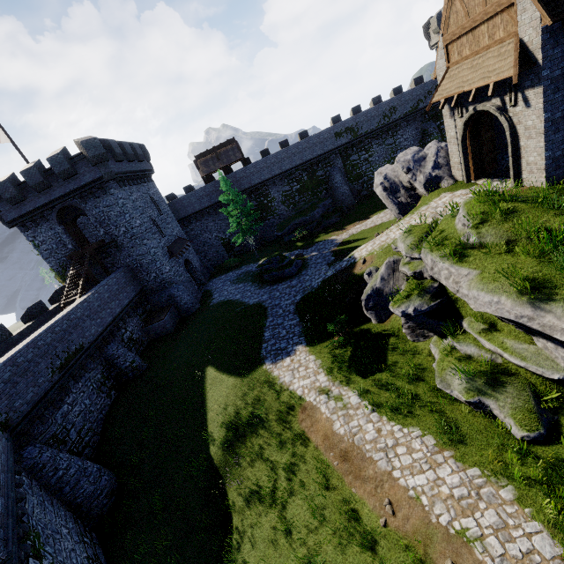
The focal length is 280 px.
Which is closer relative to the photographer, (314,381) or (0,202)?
(314,381)

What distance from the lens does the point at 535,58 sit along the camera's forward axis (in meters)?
10.5

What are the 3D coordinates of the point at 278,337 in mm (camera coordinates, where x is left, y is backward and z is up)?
(196, -17953, -3563)

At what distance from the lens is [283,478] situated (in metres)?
11.4

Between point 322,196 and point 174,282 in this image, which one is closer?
point 174,282

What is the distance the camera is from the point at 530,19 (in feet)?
33.4

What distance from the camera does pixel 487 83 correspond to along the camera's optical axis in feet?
39.4

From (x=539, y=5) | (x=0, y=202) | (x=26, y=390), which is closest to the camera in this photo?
(x=539, y=5)

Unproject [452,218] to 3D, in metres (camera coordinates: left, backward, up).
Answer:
(-7.10, -11.73, 2.62)

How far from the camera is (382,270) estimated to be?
14.7 metres

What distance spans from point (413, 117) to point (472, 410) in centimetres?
3879

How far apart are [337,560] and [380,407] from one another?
4.80 meters

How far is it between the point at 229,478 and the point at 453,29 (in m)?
23.5

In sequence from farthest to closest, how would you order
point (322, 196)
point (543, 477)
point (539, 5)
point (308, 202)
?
point (322, 196) → point (308, 202) → point (539, 5) → point (543, 477)

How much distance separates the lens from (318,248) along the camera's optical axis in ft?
96.5

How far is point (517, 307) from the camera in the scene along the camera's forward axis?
25.0ft

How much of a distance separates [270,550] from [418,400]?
7.50 meters

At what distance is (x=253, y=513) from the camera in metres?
11.3

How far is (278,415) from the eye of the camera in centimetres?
1359

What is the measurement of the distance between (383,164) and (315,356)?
3340 centimetres

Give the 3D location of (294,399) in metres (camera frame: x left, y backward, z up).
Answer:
(-0.61, -13.54, -5.65)

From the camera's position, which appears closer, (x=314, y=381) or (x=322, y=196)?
(x=314, y=381)

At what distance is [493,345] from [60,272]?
33535 mm
